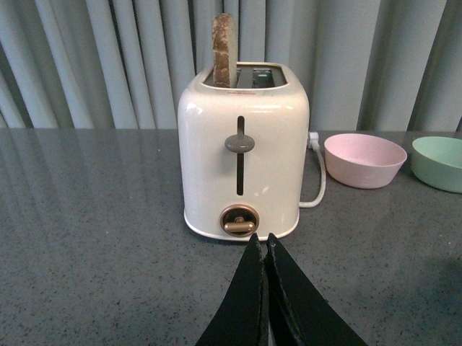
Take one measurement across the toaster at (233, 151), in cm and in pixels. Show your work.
Actual size ≈ 11.7 cm
Opposite edges: (180, 151), (304, 151)
Size in the image = 304 - 180 = 124 px
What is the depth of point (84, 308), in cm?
24.5
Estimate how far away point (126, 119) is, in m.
0.62
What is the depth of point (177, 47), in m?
0.54
